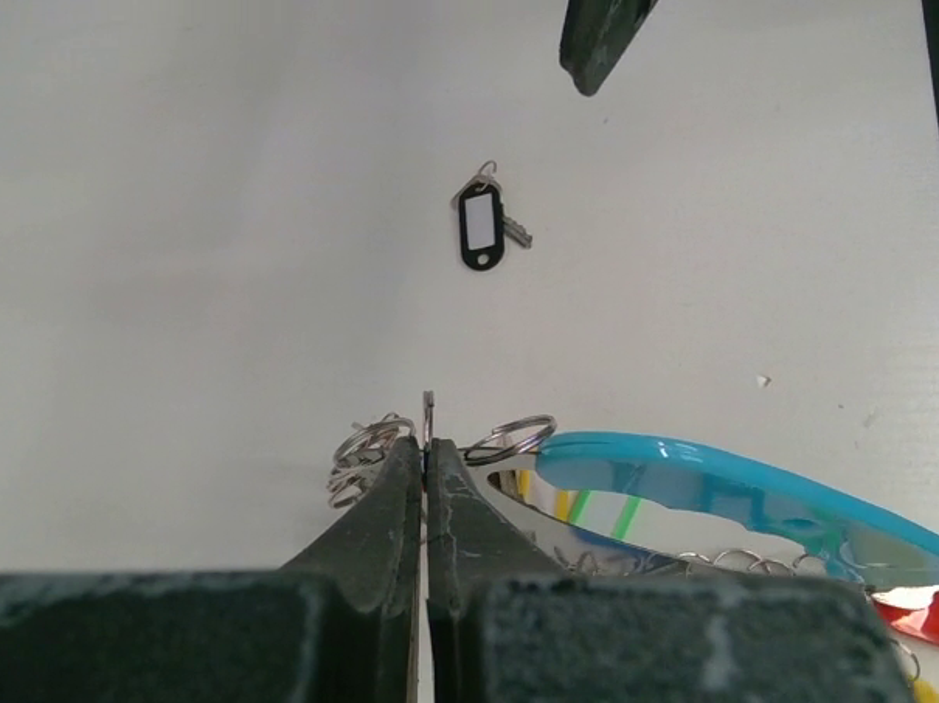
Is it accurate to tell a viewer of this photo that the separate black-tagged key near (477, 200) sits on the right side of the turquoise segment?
No.

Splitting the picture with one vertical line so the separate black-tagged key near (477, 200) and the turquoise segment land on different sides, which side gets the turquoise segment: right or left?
Right.

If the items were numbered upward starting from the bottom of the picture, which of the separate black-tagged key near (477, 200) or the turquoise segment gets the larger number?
The separate black-tagged key.

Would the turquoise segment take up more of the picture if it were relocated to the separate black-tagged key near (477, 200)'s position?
No.

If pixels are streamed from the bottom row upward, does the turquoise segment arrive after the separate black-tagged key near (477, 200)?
No.

